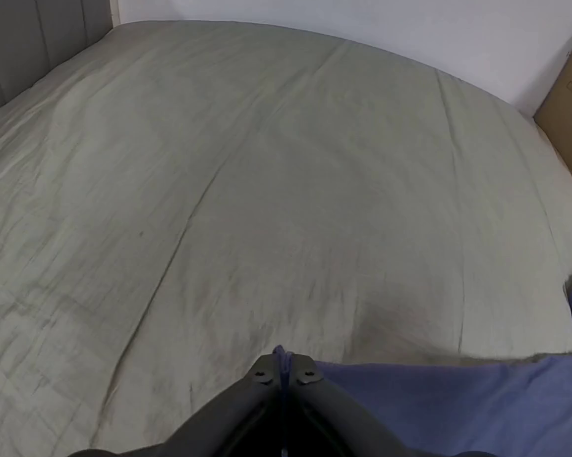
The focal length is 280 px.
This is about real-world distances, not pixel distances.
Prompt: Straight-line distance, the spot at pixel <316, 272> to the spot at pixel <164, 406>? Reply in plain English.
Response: They're about 16 cm apart.

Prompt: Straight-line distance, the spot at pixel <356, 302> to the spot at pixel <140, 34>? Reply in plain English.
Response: They're about 80 cm apart.

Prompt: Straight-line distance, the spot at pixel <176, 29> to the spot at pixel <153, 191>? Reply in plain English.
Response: They're about 61 cm apart.

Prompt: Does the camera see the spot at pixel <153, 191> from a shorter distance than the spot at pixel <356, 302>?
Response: No.

